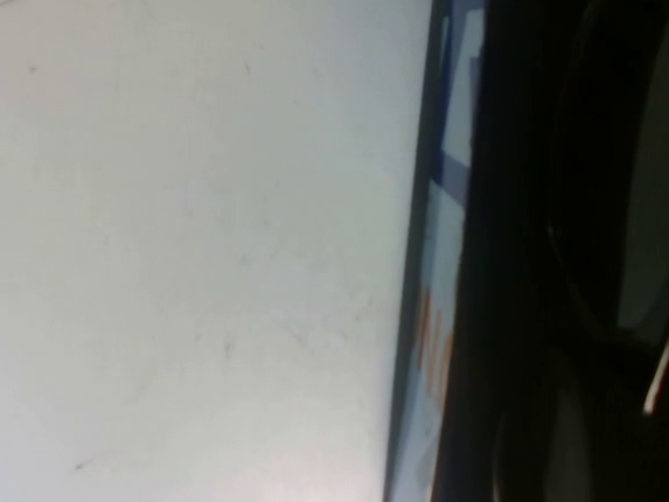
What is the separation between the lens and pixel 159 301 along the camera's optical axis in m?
0.156

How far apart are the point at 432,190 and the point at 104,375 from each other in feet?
0.276

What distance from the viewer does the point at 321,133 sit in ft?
0.487

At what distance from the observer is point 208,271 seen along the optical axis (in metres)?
0.155

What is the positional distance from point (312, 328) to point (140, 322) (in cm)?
3.8

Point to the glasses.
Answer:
(625, 199)

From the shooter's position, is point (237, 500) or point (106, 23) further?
point (237, 500)

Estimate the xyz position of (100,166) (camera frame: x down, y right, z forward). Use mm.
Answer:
(-18, -49, 148)

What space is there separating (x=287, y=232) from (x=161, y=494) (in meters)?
0.071

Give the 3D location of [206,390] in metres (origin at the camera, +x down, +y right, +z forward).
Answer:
(0.032, -0.030, 0.162)

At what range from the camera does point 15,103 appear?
0.472 ft

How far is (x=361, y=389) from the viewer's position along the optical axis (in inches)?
6.44

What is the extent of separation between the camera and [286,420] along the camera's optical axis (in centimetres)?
16.5

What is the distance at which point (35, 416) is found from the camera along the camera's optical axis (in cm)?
16.1

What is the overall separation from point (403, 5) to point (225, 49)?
1.46 inches

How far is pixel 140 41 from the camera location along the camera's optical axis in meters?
0.142
